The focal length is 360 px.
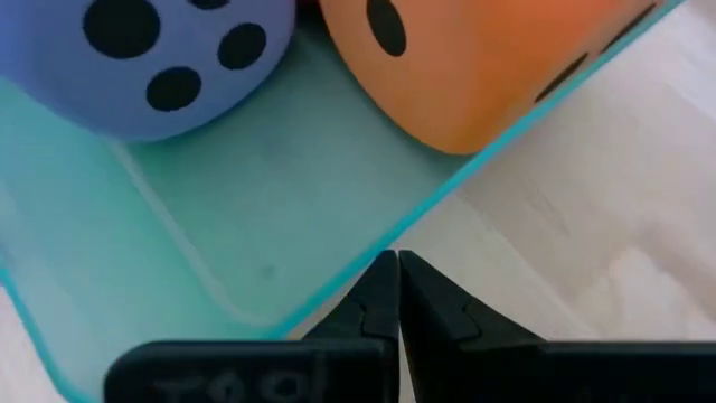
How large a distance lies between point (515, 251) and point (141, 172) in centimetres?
14.3

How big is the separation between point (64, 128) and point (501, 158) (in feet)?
0.572

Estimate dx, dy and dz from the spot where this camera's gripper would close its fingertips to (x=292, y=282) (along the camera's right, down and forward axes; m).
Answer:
(-0.034, 0.009, 0.017)

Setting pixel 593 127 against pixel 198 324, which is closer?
pixel 198 324

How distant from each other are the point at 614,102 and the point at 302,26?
0.135 meters

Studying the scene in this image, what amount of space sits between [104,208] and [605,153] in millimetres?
194

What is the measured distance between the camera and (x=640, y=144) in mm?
143

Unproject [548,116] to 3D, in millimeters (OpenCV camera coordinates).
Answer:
(77, -36, 147)

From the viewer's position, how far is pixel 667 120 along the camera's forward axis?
0.146 metres

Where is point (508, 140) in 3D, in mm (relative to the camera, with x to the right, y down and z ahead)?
(59, -25, 144)

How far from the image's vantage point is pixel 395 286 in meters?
0.080

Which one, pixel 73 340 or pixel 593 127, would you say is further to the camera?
pixel 593 127

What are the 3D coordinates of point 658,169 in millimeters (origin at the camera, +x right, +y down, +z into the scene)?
(116, -14, 140)

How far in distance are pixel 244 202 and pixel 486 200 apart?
9.0 centimetres

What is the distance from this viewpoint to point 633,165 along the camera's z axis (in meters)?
0.141

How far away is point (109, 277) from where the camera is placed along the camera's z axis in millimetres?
127

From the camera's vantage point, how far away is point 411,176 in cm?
13.8

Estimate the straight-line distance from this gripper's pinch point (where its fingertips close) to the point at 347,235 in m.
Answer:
0.027

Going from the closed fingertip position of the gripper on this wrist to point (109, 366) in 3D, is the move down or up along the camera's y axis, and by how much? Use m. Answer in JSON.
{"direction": "down", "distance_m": 0.035}

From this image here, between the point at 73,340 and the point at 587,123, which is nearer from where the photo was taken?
the point at 73,340

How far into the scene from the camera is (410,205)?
135 mm

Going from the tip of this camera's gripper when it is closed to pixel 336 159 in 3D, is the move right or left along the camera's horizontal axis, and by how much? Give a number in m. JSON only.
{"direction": "left", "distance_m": 0.020}

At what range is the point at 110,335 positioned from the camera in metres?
0.121

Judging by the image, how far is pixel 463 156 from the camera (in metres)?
0.140

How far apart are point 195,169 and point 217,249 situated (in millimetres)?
33
